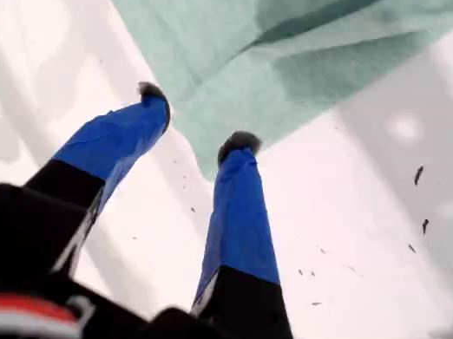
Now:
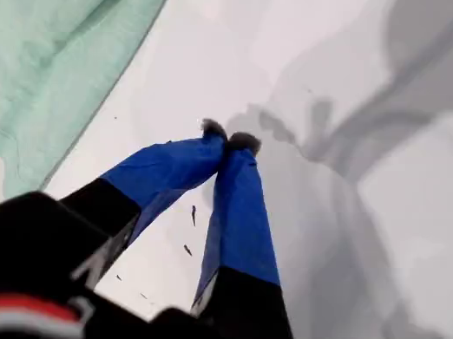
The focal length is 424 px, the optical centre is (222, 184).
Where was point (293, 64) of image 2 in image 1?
out of view
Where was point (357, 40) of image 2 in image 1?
out of view
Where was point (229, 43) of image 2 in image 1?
out of view
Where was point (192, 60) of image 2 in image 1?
[428, 50]
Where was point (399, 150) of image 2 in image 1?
out of view
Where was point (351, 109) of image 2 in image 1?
out of view
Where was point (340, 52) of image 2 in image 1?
out of view
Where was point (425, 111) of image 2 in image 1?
out of view
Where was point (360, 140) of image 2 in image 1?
out of view
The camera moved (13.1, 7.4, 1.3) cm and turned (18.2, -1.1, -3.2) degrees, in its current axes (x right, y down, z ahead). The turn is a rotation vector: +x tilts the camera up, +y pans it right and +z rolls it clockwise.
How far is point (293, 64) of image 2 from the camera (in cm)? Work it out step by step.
In image 1: out of view, so can't triangulate
Depth: about 19.0 cm
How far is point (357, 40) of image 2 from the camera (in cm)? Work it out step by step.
In image 1: out of view, so can't triangulate
Depth: about 17.3 cm
